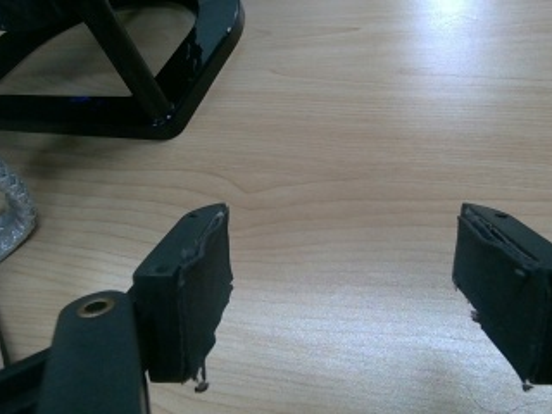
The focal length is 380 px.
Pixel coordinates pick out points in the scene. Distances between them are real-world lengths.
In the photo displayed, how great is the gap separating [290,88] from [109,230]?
0.14 metres

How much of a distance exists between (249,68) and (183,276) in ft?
0.80

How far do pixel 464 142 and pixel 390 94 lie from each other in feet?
0.19

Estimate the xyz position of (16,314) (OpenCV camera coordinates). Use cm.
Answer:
(-13.3, 5.6, 20.5)

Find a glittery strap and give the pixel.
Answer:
(4, 202)

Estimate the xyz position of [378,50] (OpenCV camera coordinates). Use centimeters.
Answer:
(7.2, -11.0, 25.8)

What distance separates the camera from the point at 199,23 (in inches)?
12.44

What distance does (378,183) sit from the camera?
195 mm

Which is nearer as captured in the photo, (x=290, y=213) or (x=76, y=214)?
(x=290, y=213)

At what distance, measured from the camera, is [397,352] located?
0.15m

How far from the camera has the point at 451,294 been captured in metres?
0.15

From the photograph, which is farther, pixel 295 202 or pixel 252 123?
pixel 252 123

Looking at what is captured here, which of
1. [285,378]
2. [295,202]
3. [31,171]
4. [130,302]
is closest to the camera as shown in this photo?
[130,302]

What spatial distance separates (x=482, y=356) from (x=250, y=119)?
0.610 ft

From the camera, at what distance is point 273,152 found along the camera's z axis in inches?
8.92

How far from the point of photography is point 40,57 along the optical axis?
377mm

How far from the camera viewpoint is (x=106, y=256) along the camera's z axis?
0.21m

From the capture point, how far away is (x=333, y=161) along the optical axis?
21.1 centimetres
